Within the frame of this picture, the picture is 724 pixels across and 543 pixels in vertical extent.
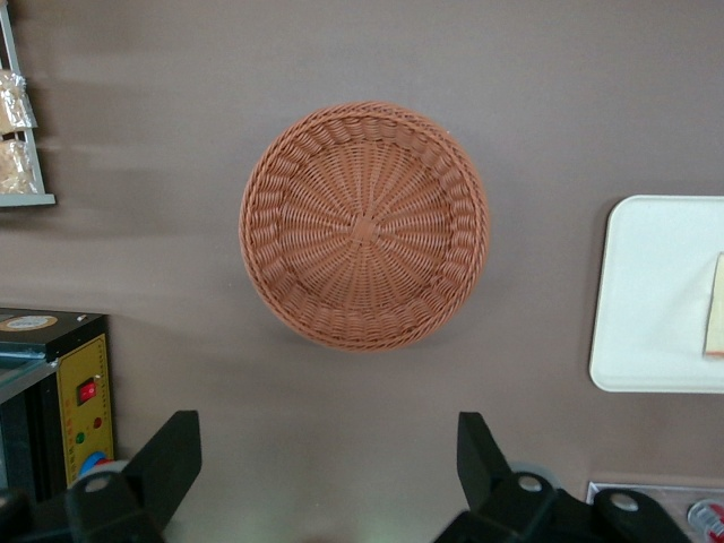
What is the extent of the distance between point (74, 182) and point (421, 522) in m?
0.680

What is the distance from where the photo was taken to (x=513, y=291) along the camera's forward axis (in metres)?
0.583

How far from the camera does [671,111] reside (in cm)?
53.4

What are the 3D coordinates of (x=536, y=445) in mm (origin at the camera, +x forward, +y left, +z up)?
(628, -247, -241)

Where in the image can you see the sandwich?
(715, 324)

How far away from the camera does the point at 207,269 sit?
22.99 inches

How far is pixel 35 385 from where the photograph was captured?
473 mm

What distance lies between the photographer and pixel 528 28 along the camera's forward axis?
20.37 inches

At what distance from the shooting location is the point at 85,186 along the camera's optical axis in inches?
22.22

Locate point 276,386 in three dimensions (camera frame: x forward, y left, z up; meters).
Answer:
(0.617, 0.125, -0.153)

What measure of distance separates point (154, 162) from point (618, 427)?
2.386ft

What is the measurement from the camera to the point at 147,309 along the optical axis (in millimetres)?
597

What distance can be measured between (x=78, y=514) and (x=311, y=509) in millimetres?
636

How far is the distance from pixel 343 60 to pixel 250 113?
131 millimetres

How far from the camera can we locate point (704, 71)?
52.4cm

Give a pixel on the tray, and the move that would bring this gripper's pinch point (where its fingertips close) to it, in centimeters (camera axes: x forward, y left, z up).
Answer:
[651,300], offset (41.6, -39.2, 2.2)

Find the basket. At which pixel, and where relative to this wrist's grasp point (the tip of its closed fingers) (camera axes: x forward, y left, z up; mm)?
(365,225), offset (390, -13, 118)

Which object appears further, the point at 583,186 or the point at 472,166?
the point at 583,186

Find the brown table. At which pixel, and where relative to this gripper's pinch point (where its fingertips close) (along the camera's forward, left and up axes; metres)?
(544, 103), offset (0.371, -0.232, 0.265)

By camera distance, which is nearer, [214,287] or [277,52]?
[277,52]

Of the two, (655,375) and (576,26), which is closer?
(576,26)
